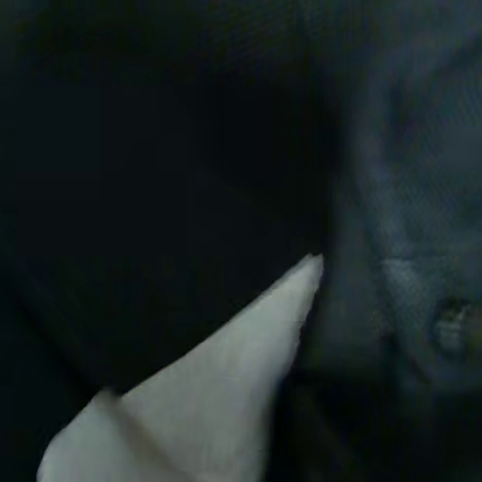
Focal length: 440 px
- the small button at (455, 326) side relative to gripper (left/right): right
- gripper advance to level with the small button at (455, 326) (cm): 1.9
